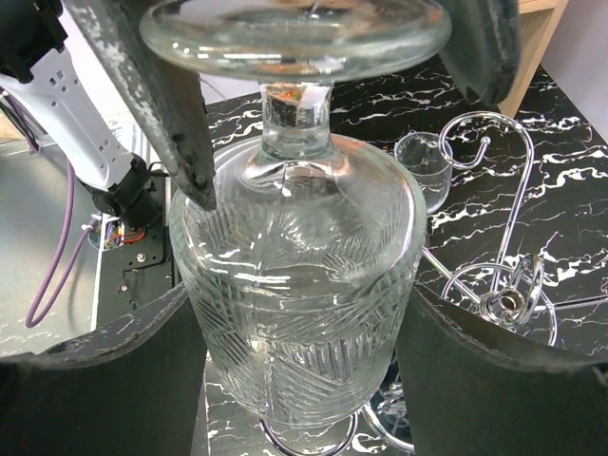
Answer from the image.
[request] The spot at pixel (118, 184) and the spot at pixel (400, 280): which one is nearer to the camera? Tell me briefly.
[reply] It looks like the spot at pixel (400, 280) is nearer.
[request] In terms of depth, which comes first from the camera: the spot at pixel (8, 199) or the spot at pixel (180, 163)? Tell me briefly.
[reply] The spot at pixel (180, 163) is nearer.
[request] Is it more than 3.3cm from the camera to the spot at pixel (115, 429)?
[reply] Yes.
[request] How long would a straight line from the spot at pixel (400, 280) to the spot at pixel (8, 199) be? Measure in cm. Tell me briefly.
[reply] Around 88.0cm.
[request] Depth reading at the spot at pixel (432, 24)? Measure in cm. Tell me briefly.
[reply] Roughly 6.4cm.
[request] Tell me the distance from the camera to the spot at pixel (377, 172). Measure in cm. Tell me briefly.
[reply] Somewhere near 10.2cm.
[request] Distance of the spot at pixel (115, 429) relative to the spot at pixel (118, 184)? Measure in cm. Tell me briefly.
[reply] Estimated: 52.6cm.
